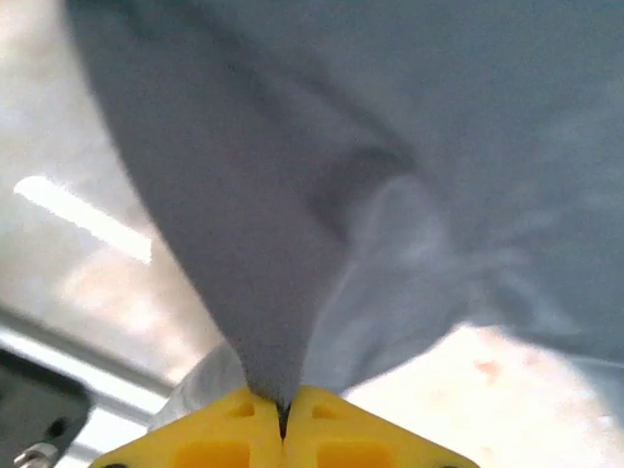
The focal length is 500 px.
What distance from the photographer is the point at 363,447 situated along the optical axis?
72 mm

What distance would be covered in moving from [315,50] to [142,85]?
65 mm

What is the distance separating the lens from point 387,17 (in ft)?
0.631

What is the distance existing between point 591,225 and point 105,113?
9.23 inches

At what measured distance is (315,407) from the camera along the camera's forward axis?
8.3 cm

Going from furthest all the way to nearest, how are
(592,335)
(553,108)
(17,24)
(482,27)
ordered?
(592,335)
(553,108)
(482,27)
(17,24)

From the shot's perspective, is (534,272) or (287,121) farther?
(534,272)

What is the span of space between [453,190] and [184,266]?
0.123 metres

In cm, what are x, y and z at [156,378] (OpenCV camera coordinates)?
(-6.9, 6.5, 21.8)

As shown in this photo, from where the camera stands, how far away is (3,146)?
166mm

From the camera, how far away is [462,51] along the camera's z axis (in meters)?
0.206

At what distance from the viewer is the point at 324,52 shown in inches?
7.49

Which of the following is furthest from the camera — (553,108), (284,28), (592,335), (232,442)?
(592,335)

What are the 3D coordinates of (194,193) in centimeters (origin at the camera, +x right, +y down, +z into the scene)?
(-4.5, -1.6, 19.1)

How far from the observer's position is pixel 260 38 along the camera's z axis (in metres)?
0.182

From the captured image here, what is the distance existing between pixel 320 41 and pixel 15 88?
0.109 meters

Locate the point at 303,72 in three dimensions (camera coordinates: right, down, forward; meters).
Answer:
(-0.003, -0.062, 0.192)

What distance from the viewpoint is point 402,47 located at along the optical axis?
19.9cm

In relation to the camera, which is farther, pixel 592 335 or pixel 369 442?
pixel 592 335

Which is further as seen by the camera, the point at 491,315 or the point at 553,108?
the point at 491,315

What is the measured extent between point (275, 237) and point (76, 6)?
10.8 centimetres

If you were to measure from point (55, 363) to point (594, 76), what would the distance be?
264 millimetres

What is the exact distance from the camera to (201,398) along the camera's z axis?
0.211 metres
